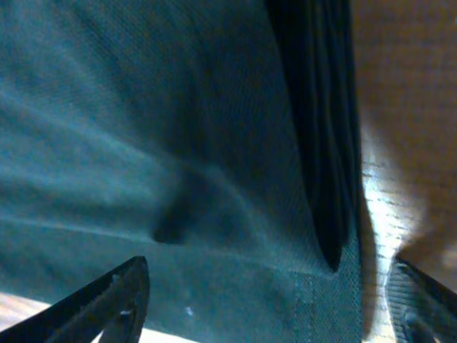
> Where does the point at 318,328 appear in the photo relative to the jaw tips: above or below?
In the photo, the point at 318,328 is below the jaw tips.
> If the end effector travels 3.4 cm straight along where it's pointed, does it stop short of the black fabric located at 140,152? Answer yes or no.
no
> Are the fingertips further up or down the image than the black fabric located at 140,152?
In the image, the fingertips appear further down.
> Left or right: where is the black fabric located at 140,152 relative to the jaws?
The black fabric located at 140,152? left.
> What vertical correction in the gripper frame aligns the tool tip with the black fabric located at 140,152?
Go 3.4 cm up.
